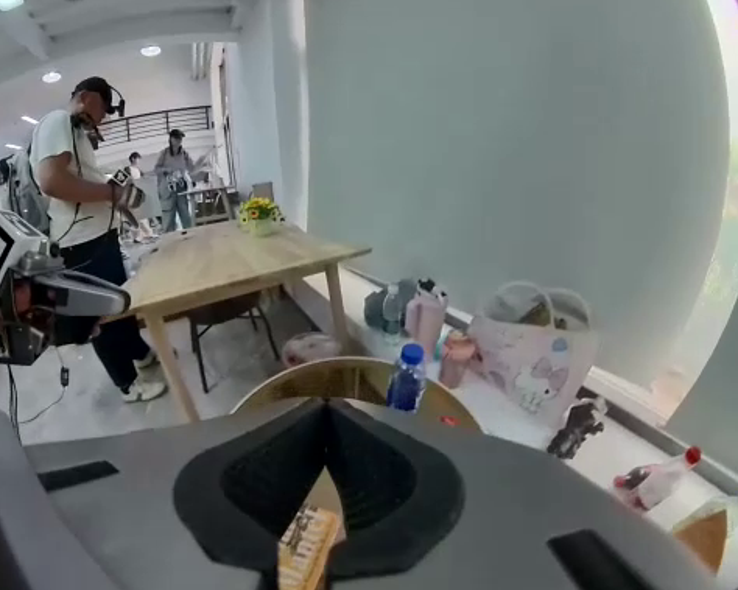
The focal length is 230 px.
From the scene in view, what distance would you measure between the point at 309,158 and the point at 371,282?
0.892m

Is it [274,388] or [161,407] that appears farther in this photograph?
[161,407]

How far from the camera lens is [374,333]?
0.903m

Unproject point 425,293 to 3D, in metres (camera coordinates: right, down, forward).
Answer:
(0.155, -0.004, 0.647)

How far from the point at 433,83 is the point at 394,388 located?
889 millimetres

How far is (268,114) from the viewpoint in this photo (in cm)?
124.0

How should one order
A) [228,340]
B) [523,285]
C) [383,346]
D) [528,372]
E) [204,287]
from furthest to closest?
1. [228,340]
2. [383,346]
3. [523,285]
4. [528,372]
5. [204,287]

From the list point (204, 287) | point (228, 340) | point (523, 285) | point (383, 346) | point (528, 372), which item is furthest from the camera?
point (228, 340)

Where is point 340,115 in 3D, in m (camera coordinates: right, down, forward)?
(-0.113, -0.895, 0.999)

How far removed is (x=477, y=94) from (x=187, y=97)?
10861 millimetres

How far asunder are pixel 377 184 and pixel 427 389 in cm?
81.9

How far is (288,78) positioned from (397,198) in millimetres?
1123

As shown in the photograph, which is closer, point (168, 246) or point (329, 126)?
point (168, 246)

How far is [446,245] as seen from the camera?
809mm

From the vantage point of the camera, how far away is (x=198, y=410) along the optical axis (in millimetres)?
935

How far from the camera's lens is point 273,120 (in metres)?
1.204

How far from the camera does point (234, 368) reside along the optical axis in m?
1.214

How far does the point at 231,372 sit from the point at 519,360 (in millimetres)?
1349

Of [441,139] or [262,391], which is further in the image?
[441,139]

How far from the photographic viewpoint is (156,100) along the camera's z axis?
189.51 inches

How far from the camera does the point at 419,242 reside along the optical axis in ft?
2.940

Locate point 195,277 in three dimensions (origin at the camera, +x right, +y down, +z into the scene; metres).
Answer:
(-0.444, -0.043, 0.504)

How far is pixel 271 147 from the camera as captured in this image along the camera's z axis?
1.338m
